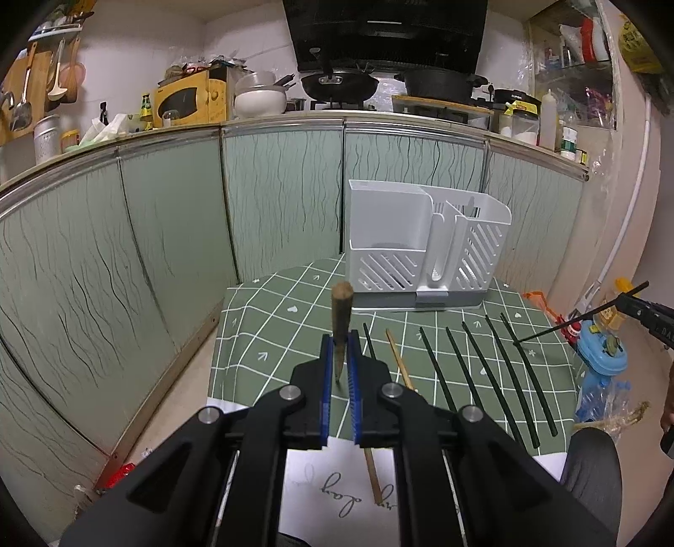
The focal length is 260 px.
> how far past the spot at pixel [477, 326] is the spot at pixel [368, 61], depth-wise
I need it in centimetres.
55.8
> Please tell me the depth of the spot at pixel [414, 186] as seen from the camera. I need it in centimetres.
34.7
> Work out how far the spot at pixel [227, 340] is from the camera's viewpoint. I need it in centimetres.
36.6
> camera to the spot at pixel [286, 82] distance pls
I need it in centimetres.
67.0
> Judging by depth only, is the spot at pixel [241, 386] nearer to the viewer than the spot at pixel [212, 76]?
yes
